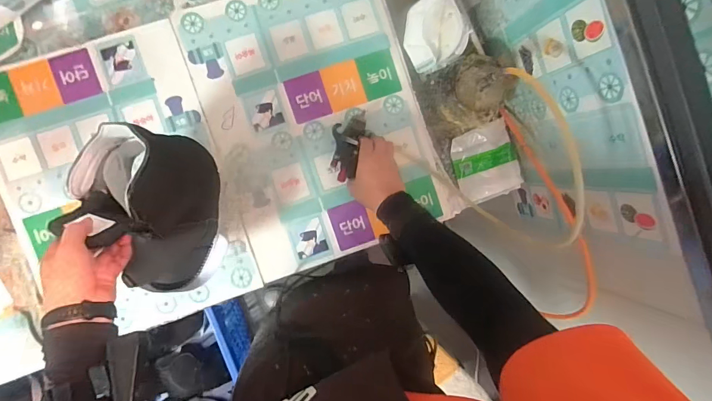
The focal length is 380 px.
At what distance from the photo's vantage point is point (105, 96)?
2.332 feet

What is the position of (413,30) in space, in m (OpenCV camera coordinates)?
(0.107, -0.320, 0.708)

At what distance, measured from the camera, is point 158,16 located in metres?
0.718

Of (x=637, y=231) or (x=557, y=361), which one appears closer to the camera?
(x=557, y=361)

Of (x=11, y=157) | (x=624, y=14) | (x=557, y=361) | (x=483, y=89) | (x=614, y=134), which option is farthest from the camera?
(x=11, y=157)

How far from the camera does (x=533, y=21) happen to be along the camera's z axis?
579mm

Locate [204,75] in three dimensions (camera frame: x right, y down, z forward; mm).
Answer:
(-287, -236, 719)

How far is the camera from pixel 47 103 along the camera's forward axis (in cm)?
70.6

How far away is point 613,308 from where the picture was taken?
635mm

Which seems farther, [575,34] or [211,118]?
[211,118]

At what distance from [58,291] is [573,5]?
0.709 meters

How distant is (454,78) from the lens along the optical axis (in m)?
0.641

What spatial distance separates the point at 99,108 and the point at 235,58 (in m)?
0.267

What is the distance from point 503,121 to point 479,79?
0.164 metres

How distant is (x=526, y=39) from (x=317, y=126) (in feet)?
1.285

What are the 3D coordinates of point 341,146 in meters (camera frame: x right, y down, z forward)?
(-0.027, -0.095, 0.674)

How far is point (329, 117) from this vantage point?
73.8cm

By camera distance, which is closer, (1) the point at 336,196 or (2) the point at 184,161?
(2) the point at 184,161

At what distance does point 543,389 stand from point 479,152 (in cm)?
51.6

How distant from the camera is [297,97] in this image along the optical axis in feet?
2.401

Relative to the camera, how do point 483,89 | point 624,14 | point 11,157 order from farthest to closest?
point 11,157 > point 483,89 > point 624,14

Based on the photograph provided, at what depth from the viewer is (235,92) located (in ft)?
2.377

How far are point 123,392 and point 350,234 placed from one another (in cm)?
44.6
